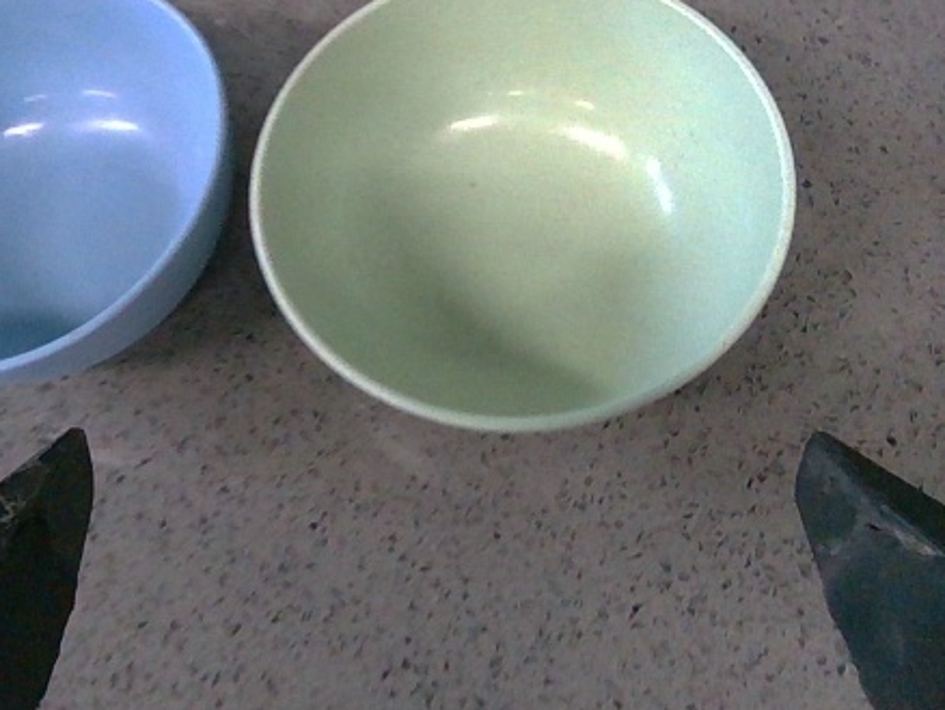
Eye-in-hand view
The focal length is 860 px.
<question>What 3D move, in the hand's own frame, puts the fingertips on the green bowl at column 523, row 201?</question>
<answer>It's 4.4 cm to the right, 5.0 cm down and 16.8 cm forward in the gripper's frame.</answer>
